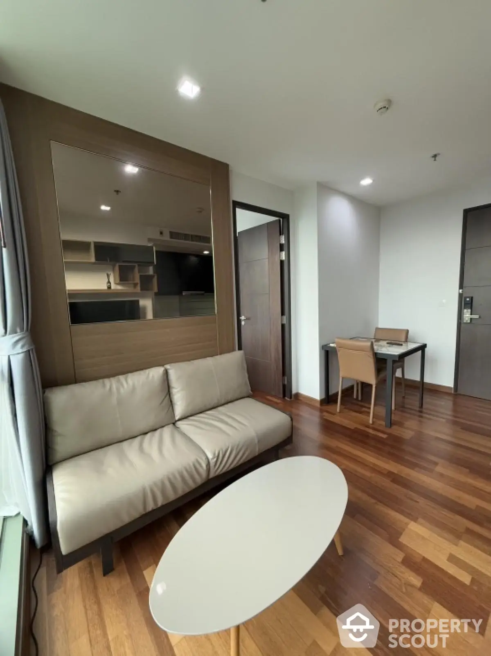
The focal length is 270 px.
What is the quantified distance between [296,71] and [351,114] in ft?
1.90

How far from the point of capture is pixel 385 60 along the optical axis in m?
1.45

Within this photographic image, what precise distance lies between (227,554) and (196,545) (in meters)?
0.13

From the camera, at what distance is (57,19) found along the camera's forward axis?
1184 millimetres

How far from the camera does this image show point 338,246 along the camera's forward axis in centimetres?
333

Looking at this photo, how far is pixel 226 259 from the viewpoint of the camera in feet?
8.54

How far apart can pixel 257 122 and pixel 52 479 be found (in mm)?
2585

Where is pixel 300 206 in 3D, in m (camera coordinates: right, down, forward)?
(0.65, -1.44, 3.18)

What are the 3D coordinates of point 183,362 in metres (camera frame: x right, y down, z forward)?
(-0.53, 0.29, 2.32)

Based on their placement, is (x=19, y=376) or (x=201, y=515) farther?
(x=19, y=376)

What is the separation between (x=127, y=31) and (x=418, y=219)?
3.78 meters

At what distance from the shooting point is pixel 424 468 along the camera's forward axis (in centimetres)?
205

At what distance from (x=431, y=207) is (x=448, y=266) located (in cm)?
81

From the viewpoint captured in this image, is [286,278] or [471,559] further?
[286,278]

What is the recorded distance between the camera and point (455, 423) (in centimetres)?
273

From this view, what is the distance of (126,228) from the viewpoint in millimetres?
2018

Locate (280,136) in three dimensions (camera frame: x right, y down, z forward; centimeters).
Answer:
(27, -152, 212)

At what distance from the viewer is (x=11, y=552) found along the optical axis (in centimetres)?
127

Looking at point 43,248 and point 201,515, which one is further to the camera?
point 43,248

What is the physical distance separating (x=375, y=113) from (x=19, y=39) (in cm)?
208

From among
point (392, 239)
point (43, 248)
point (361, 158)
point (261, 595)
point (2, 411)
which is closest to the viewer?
point (261, 595)

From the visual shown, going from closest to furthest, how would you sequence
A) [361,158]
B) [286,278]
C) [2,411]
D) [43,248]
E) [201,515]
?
[201,515] < [2,411] < [43,248] < [361,158] < [286,278]

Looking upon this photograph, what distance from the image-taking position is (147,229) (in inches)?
83.4
